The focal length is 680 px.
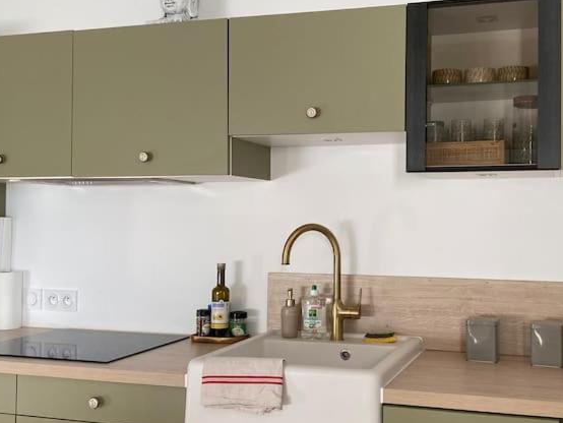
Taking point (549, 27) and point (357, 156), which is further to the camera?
point (357, 156)

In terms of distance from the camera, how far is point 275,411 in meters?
1.86

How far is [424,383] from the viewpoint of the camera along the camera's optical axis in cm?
182

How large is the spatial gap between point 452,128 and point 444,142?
50 mm

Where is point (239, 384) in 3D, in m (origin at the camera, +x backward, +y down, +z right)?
(-1.87, 0.47, -0.11)

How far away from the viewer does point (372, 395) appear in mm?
1763

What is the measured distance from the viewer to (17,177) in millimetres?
2559

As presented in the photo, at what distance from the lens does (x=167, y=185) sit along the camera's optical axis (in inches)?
107

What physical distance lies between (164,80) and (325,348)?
1055 millimetres

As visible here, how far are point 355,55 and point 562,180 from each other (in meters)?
0.80

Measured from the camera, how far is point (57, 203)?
2.92 meters

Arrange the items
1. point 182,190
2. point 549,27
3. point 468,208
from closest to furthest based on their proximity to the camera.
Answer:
point 549,27, point 468,208, point 182,190

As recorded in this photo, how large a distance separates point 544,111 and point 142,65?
1331mm

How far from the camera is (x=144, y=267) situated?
2761 mm

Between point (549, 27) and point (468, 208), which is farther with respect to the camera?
point (468, 208)

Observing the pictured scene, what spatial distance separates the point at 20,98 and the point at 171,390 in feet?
4.04

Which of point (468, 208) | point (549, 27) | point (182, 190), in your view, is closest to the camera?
point (549, 27)

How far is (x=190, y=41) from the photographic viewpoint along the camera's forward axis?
2319mm

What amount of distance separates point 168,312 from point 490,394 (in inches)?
55.4

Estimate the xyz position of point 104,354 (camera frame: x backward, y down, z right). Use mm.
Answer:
(-2312, 470, -579)

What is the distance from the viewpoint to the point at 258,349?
2.35 meters

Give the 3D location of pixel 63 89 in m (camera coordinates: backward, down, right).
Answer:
(-2.49, -0.43, -0.76)
